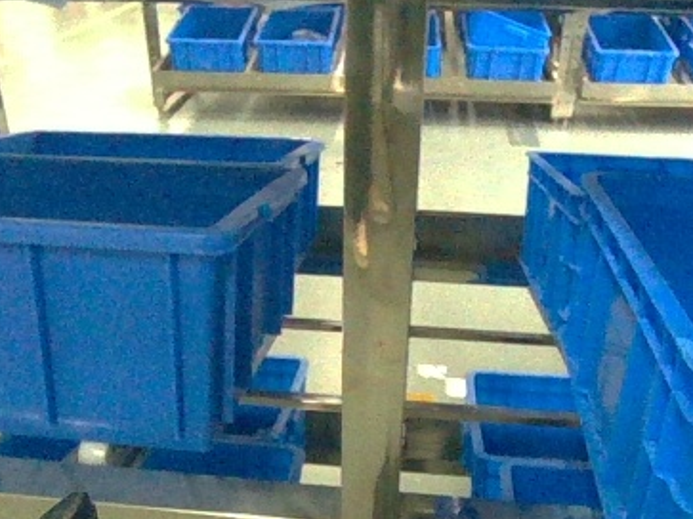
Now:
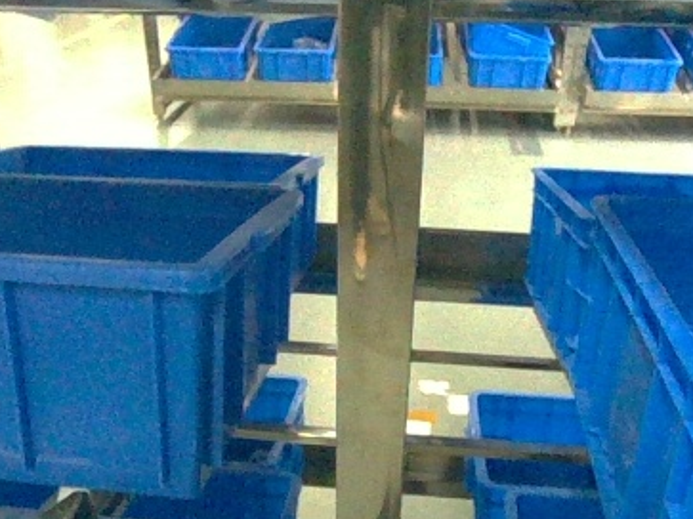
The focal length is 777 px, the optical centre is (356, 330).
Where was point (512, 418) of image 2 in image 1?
[508, 394]
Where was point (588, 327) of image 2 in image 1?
[578, 296]
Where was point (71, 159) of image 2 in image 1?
[80, 143]
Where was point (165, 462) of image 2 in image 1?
[180, 416]
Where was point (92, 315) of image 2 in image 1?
[113, 277]
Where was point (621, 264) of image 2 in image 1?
[608, 232]
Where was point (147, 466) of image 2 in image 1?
[164, 420]
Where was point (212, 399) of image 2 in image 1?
[224, 358]
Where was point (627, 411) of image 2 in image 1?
[612, 367]
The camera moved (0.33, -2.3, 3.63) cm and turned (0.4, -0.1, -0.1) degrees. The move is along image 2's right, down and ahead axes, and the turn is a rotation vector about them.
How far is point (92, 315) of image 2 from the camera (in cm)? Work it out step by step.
Match in image 1: (113, 277)
Lens distortion: small
With the camera's turn undone = (113, 277) rotated by (-0.4, 0.1, 0.1) degrees = (115, 282)
Disparity in y = 282 - 315 = -33 px
Pixels from centre = 282 - 330 = -48 px
Depth = (focal length * move down - pixels from centre * move ahead) / disparity = (777 * (-2.3) - (-48) * 3.63) / (-33) = (-1787.1 - (-174.24)) / (-33) = -1612.86 / (-33) = 48.9 cm
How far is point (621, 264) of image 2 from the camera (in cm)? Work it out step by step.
Match in image 1: (608, 232)
Lens distortion: small
With the camera's turn undone = (608, 232) rotated by (-0.4, 0.1, 0.1) degrees = (609, 238)
Disparity in y = 238 - 264 = -26 px
Pixels from centre = 238 - 330 = -92 px
Depth = (focal length * move down - pixels from centre * move ahead) / disparity = (777 * (-2.3) - (-92) * 3.63) / (-26) = (-1787.1 - (-333.96)) / (-26) = -1453.14 / (-26) = 55.9 cm
